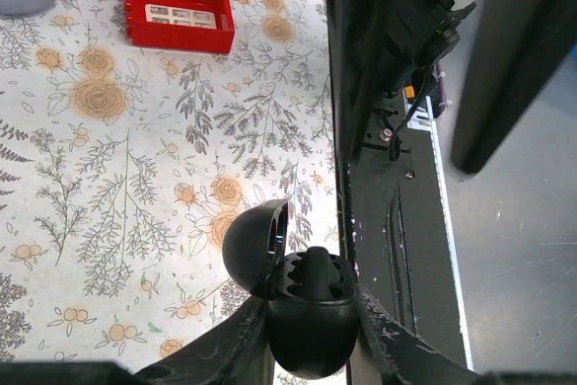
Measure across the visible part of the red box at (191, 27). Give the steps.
Real span ≈ 10.1 cm
Opposite edges: (127, 27), (234, 27)
Apparent span = 234 - 127 = 107 px
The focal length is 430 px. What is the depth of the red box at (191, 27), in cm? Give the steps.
Depth = focal length · real span / apparent span = 430 · 10.1 / 107 = 40.6 cm
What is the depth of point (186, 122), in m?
0.411
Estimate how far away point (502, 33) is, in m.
0.080
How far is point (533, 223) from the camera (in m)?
0.546
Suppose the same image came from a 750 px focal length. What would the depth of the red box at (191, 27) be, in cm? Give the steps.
Depth = focal length · real span / apparent span = 750 · 10.1 / 107 = 70.8 cm
